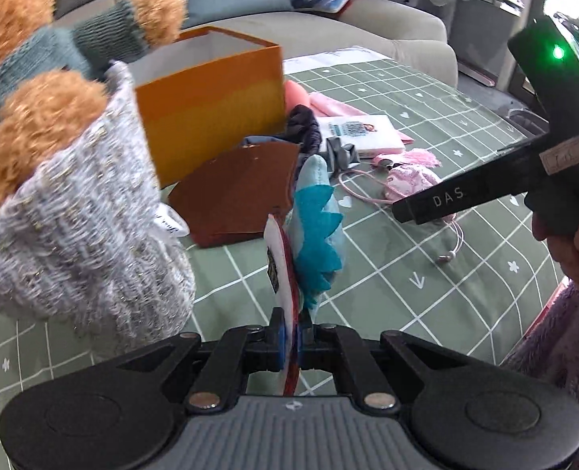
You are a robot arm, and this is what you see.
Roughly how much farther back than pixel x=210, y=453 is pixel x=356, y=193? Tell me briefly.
By about 23.6 centimeters.

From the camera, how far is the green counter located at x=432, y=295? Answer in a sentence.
The green counter located at x=432, y=295 sits about 20.8 centimeters away.

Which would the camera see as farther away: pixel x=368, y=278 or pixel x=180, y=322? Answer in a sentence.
Pixel x=368, y=278 is the more distant one.

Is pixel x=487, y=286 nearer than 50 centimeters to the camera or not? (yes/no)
Yes.

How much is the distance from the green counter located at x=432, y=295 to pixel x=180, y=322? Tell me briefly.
18.6 centimeters or so.

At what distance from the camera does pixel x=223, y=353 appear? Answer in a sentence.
The depth is 7.9 centimeters.

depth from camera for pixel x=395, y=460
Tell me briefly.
Looks like 3.9 centimeters.

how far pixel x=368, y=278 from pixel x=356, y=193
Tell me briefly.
Best guess: 9.2 centimeters.

